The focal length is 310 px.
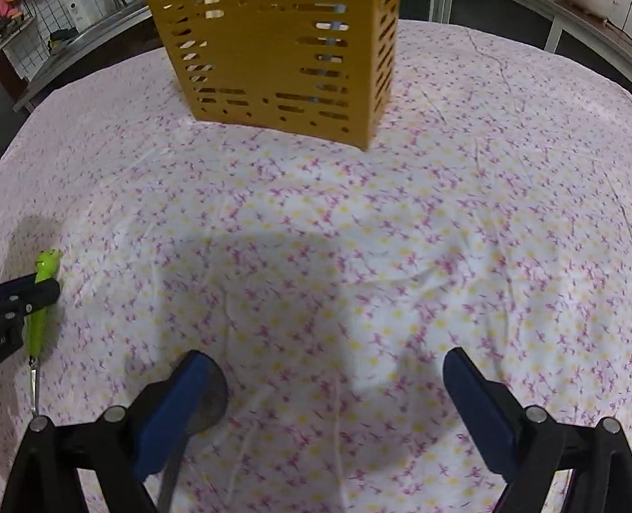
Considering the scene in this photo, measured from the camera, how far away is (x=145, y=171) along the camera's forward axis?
0.21 metres

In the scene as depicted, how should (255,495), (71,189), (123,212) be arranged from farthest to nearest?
(71,189) → (123,212) → (255,495)

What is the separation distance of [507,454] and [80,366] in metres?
0.22

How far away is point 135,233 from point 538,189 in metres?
0.28

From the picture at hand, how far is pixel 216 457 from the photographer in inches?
4.77

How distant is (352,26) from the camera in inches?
4.81

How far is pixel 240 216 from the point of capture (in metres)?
0.18

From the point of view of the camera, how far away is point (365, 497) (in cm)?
10.8

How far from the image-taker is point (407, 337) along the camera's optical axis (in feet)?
0.46

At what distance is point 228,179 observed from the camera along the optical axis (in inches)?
7.52

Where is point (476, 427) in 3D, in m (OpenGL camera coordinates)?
(0.052, -0.055, -0.078)

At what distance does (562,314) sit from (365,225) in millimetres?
129

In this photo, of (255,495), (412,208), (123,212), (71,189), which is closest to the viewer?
(255,495)

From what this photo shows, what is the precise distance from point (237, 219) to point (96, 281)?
110 mm

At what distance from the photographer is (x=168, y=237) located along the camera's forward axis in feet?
0.58

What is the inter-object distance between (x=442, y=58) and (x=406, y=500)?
0.35 meters

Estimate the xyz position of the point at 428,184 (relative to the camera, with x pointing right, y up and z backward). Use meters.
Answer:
(0.068, 0.044, -0.177)

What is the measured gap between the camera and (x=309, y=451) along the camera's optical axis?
4.75 inches

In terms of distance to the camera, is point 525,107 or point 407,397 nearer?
point 407,397

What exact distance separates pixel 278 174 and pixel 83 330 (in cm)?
16.8

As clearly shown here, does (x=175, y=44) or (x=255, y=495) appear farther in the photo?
(x=175, y=44)

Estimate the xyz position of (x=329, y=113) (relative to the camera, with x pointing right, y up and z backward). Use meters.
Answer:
(0.008, 0.092, -0.182)

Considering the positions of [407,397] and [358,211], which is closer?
[407,397]
